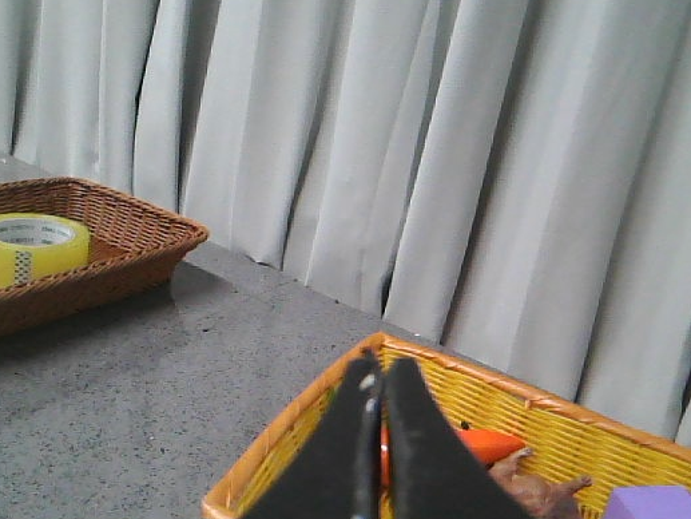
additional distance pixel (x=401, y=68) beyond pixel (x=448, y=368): 0.120m.
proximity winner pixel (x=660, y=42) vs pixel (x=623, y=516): Pixel (x=623, y=516).
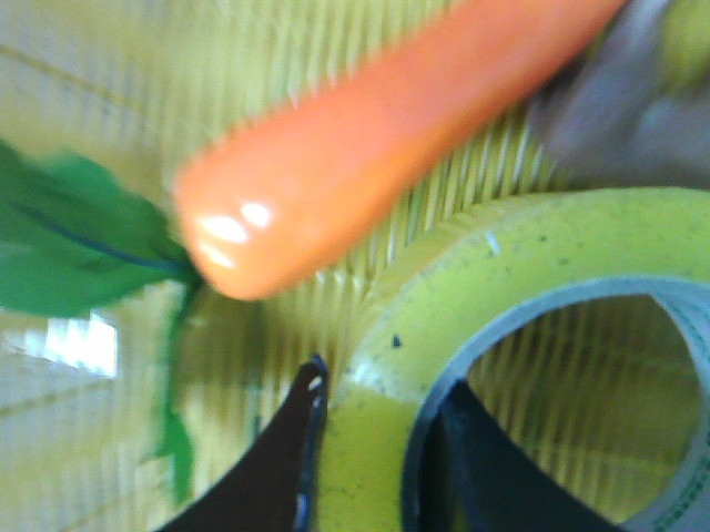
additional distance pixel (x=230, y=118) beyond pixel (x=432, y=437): 0.096m.
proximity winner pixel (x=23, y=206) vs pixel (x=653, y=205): Pixel (x=653, y=205).
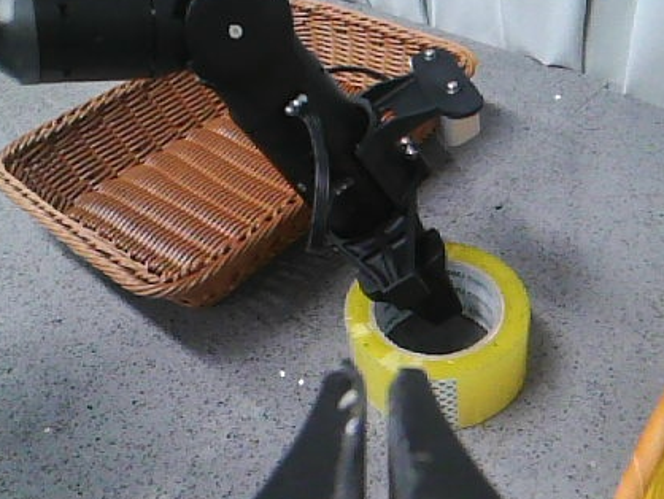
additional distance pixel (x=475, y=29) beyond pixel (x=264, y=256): 0.205m.
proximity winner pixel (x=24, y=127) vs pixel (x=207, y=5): Pixel (x=207, y=5).
